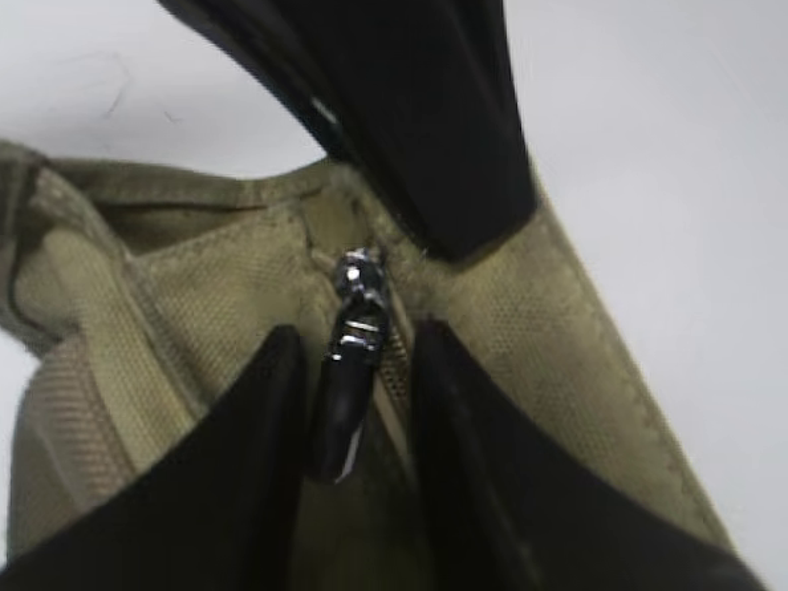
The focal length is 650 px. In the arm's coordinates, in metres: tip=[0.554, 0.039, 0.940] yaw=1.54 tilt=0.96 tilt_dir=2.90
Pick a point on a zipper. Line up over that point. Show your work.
Zipper: at (361, 302)
Going straight down, the gripper lands at: (355, 389)
Gap right in the image ≈ 0.000 m
Gap up in the image ≈ 0.018 m
Image right, in the arm's axes = (cos(yaw), sin(yaw)) = (cos(1.54), sin(1.54)) = (0.031, 1.000)
Image up, in the arm's axes = (-sin(yaw), cos(yaw)) = (-1.000, 0.031)
Move = gap right × image right + gap up × image up = 0.000 × (0.031, 1.000) + 0.018 × (-1.000, 0.031) = (-0.018, 0.001) m
New position = tip + move = (0.554, 0.039) + (-0.018, 0.001) = (0.536, 0.040) m
Length of the move = √((-0.018)² + 0.001²) = 0.018 m
Already lined up (within 0.02 m)? 0.018 < 0.02, so yes
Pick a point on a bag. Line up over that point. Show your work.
Bag: at (206, 299)
Going straight down, the gripper lands at: (355, 389)
Gap right in the image ≈ -0.029 m
Gap up in the image ≈ 0.020 m
Image right, in the arm's axes = (cos(yaw), sin(yaw)) = (cos(1.54), sin(1.54)) = (0.031, 1.000)
Image up, in the arm's axes = (-sin(yaw), cos(yaw)) = (-1.000, 0.031)
Move = gap right × image right + gap up × image up = -0.029 × (0.031, 1.000) + 0.020 × (-1.000, 0.031) = (-0.021, -0.028) m
New position = tip + move = (0.554, 0.039) + (-0.021, -0.028) = (0.533, 0.011) m
Length of the move = √((-0.021)² + (-0.028)²) = 0.035 m
Already lined up (within 0.02 m)? 0.035 ≥ 0.02, so no
